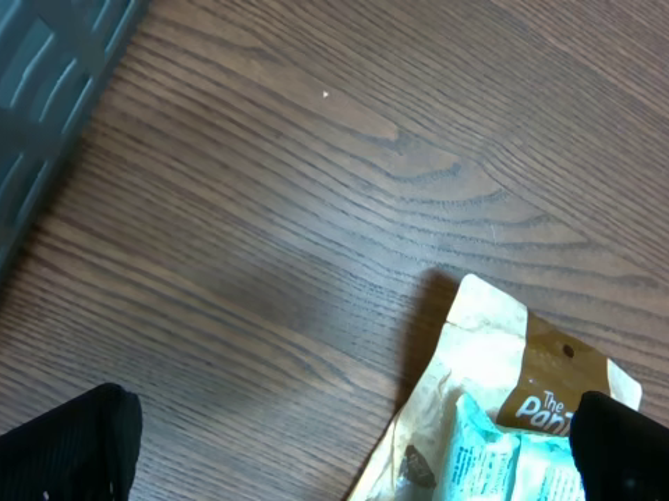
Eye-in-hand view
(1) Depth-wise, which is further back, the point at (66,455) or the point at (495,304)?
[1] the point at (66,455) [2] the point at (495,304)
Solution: [2] the point at (495,304)
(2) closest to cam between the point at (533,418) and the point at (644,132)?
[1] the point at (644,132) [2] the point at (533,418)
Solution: [2] the point at (533,418)
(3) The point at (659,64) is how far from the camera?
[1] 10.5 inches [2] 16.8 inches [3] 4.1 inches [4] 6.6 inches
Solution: [1] 10.5 inches
